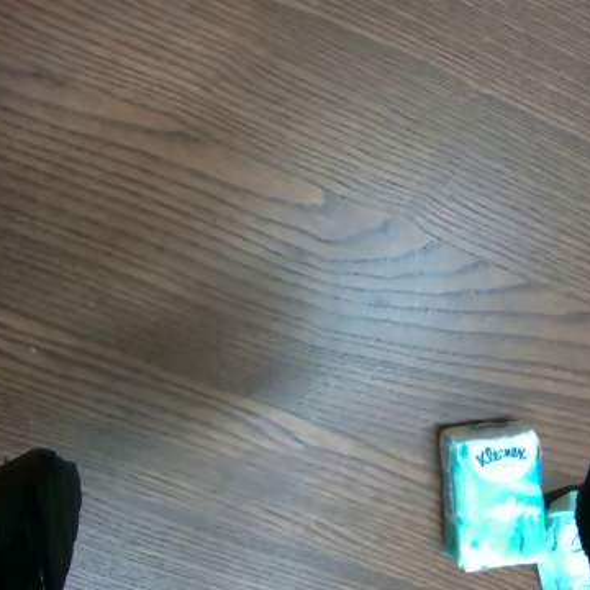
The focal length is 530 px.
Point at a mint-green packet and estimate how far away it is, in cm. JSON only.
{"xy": [490, 451], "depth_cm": 28.7}
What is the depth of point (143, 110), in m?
0.280
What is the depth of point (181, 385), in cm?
29.0
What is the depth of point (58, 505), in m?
0.095
